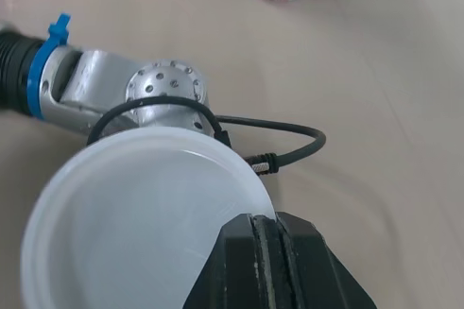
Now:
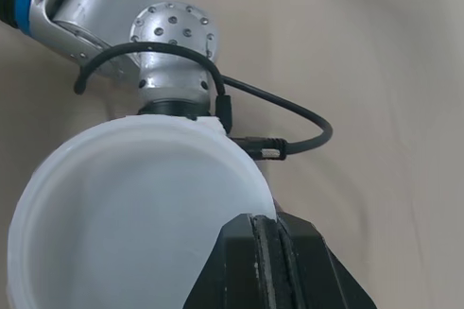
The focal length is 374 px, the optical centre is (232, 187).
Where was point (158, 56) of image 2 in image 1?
[152, 109]
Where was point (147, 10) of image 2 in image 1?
[137, 74]
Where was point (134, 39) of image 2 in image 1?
[129, 100]
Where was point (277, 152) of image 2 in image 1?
[266, 165]
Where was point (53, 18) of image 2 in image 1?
[60, 100]
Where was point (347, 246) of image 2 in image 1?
[376, 249]
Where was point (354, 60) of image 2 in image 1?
[344, 74]
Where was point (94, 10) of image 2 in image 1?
[91, 85]
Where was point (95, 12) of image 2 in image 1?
[93, 86]
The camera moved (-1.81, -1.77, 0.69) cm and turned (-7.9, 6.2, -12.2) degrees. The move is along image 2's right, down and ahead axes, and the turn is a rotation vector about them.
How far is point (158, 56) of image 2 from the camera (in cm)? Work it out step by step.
In image 1: (152, 109)
Lens distortion: small
Corrected for the turn = (152, 109) rotated by (7.9, -6.2, 12.2) degrees = (130, 29)
Disparity in x = 130 - 158 = -28 px
Pixels from centre = 130 - 232 = -102 px
Depth = (focal length * move right - pixels from centre * move ahead) / disparity = (374 * (-1.81) - (-102) * 0.69) / (-28) = (-676.94 - (-70.38)) / (-28) = -606.56 / (-28) = 21.7 cm
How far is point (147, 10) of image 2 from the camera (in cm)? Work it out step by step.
In image 1: (137, 74)
Lens distortion: small
Corrected for the turn = (137, 74) rotated by (7.9, -6.2, 12.2) degrees = (120, -14)
Disparity in x = 120 - 147 = -27 px
Pixels from centre = 120 - 232 = -112 px
Depth = (focal length * move right - pixels from centre * move ahead) / disparity = (374 * (-1.81) - (-112) * 0.69) / (-27) = (-676.94 - (-77.28)) / (-27) = -599.66 / (-27) = 22.2 cm
